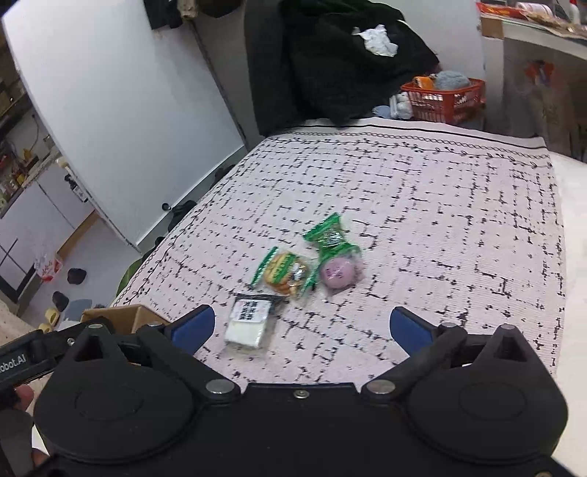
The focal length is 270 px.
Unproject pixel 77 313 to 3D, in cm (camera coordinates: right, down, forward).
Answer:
(-130.0, 41.0, 115.5)

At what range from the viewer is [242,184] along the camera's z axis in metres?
0.514

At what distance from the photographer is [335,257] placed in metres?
0.303

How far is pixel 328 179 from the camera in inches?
17.05

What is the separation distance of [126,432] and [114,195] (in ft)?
4.631

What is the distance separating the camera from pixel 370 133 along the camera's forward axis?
18.83 inches

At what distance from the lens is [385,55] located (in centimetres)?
50.6

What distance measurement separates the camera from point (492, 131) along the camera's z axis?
1.556ft

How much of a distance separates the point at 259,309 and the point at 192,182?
4.409 feet

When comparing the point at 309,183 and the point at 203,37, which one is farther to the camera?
the point at 203,37

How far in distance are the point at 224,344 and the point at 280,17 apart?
573mm

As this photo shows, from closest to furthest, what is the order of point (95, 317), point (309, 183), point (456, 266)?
1. point (456, 266)
2. point (95, 317)
3. point (309, 183)

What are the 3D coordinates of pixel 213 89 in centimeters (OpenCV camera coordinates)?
(-50.2, -87.9, 134.0)

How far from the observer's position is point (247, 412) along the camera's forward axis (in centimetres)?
4.9

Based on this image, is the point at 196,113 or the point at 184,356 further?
the point at 196,113

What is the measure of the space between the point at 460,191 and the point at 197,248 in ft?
1.363

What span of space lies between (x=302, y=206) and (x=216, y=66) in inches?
52.38

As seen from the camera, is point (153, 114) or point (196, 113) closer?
point (153, 114)

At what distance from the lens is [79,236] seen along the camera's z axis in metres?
1.833

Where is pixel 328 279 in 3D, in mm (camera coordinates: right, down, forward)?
(29, 39, 288)

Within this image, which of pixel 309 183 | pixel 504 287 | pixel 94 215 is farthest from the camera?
pixel 94 215

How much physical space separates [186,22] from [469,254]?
1643mm

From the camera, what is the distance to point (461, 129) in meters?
0.410
